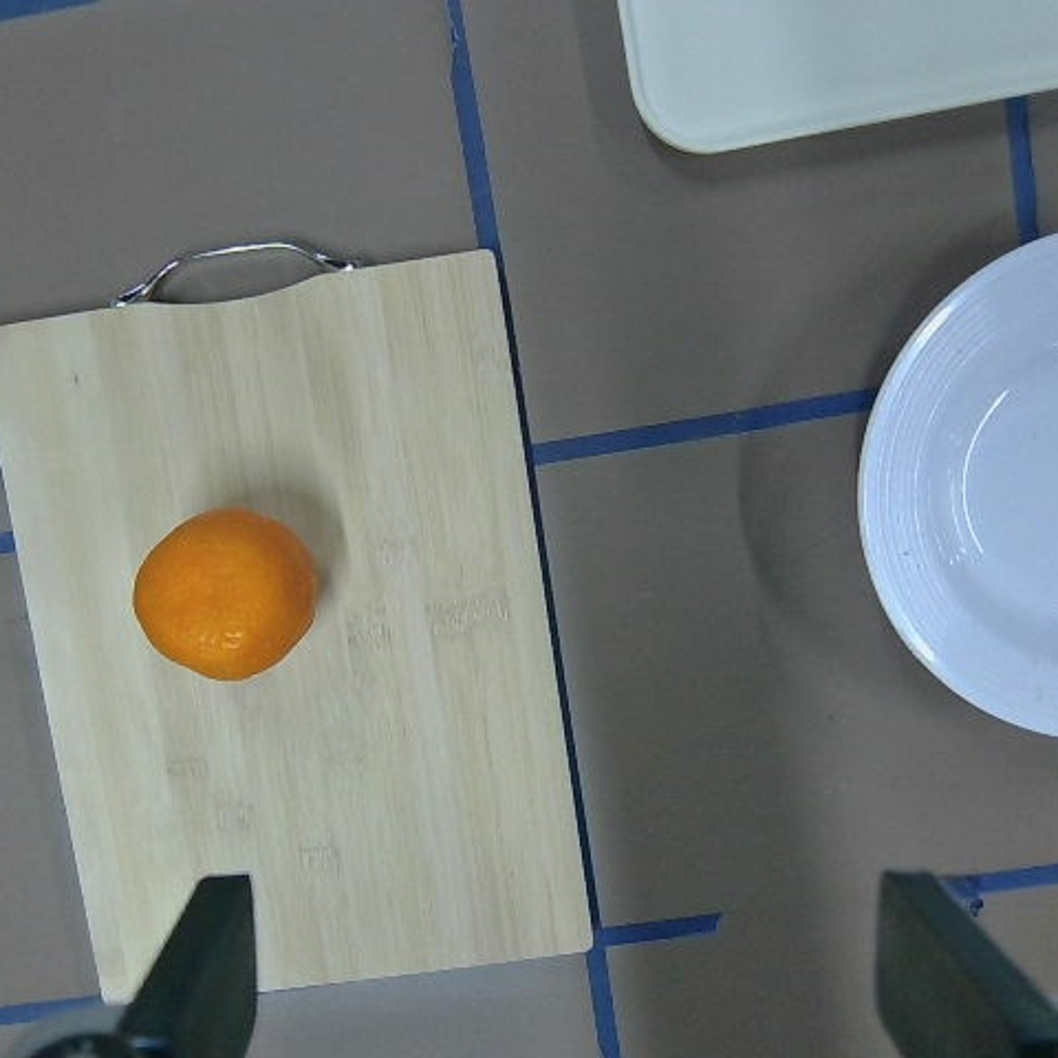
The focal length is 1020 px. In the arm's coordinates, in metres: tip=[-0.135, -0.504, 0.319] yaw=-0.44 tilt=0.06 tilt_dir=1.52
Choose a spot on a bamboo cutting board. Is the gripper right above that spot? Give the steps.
Bamboo cutting board: at (380, 776)
Where the gripper would land: (525, 615)
Error right in the image ≈ -0.070 m
Error up in the image ≈ -0.077 m
Image right, in the arm's axes = (cos(yaw), sin(yaw)) = (cos(-0.44), sin(-0.44)) = (0.905, -0.426)
Image up, in the arm's axes = (-sin(yaw), cos(yaw)) = (0.426, 0.905)
Move = error right × image right + error up × image up = -0.070 × (0.905, -0.426) + (-0.077) × (0.426, 0.905) = (-0.096, -0.040) m
Goal = tip + move = (-0.135, -0.504) + (-0.096, -0.040) = (-0.231, -0.544) m
Distance to move = √((-0.096)² + (-0.040)²) = 0.104 m
Lined up (within 0.02 m)? 0.104 ≥ 0.02, so no
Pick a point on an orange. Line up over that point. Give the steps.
Orange: at (230, 585)
Where the gripper would land: (525, 615)
Error right in the image ≈ -0.118 m
Error up in the image ≈ 0.024 m
Image right, in the arm's axes = (cos(yaw), sin(yaw)) = (cos(-0.44), sin(-0.44)) = (0.905, -0.426)
Image up, in the arm's axes = (-sin(yaw), cos(yaw)) = (0.426, 0.905)
Move = error right × image right + error up × image up = -0.118 × (0.905, -0.426) + 0.024 × (0.426, 0.905) = (-0.097, 0.072) m
Goal = tip + move = (-0.135, -0.504) + (-0.097, 0.072) = (-0.232, -0.432) m
Distance to move = √((-0.097)² + 0.072²) = 0.121 m
Lined up to begin with (within 0.02 m)? 0.121 ≥ 0.02, so no
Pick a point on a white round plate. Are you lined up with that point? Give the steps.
White round plate: at (1017, 472)
Where the gripper would land: (525, 615)
Error right in the image ≈ 0.227 m
Error up in the image ≈ 0.062 m
Image right, in the arm's axes = (cos(yaw), sin(yaw)) = (cos(-0.44), sin(-0.44)) = (0.905, -0.426)
Image up, in the arm's axes = (-sin(yaw), cos(yaw)) = (0.426, 0.905)
Move = error right × image right + error up × image up = 0.227 × (0.905, -0.426) + 0.062 × (0.426, 0.905) = (0.232, -0.041) m
Goal = tip + move = (-0.135, -0.504) + (0.232, -0.041) = (0.097, -0.545) m
Distance to move = √(0.232² + (-0.041)²) = 0.236 m
Lined up (within 0.02 m)? 0.236 ≥ 0.02, so no
